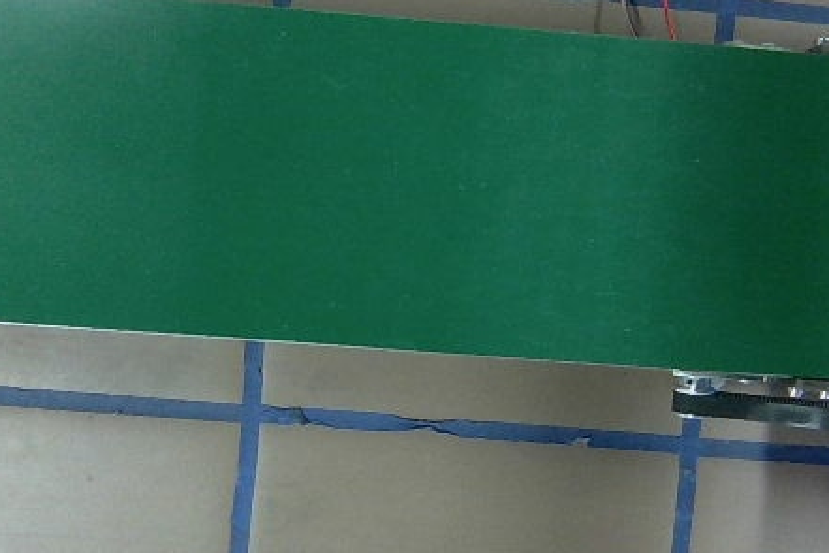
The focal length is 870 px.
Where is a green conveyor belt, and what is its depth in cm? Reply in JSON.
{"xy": [70, 158], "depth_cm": 38.8}
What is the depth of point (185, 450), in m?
0.464
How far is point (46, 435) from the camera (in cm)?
46.0
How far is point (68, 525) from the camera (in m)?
0.462
